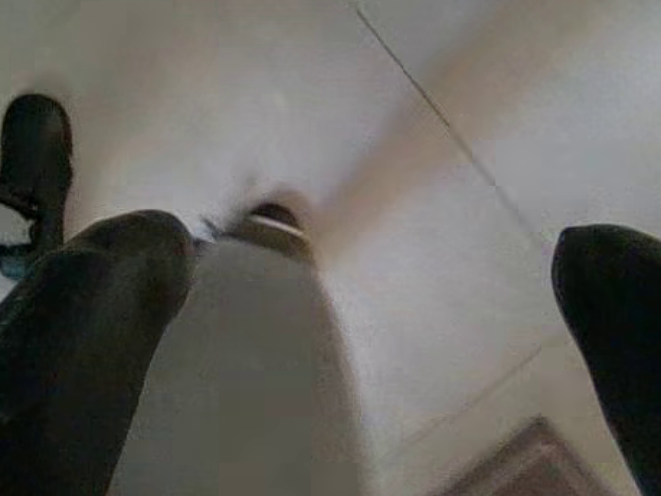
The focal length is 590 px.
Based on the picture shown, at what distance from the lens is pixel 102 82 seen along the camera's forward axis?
55.4 centimetres

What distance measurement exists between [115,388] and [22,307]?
1.6 centimetres

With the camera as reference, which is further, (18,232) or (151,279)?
(18,232)

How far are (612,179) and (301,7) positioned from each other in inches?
13.52

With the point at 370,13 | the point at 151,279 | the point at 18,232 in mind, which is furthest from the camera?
the point at 370,13

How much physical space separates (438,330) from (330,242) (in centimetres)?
14.4

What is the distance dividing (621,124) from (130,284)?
0.591 meters

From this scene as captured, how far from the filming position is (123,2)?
0.539m

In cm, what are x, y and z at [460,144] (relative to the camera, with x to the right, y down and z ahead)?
(12.5, -10.0, 56.3)

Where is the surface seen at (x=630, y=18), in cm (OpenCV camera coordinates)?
(28.5, -21.9, 54.8)

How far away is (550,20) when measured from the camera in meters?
0.547

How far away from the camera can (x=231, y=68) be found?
0.551 metres

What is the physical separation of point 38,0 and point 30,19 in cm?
1.9

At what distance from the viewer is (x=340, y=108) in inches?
21.86

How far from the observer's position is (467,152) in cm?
56.4

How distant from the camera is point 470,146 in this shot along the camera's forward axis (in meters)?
0.563

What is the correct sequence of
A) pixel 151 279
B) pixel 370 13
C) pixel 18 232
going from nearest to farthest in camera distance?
pixel 151 279 → pixel 18 232 → pixel 370 13

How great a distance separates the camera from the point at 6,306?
0.220ft

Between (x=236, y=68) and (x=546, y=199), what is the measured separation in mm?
328

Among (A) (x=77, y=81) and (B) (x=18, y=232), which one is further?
(A) (x=77, y=81)

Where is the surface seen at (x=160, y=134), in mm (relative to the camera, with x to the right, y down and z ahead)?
(-168, -112, 564)

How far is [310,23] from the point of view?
543 mm

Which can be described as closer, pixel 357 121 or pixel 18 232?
pixel 18 232
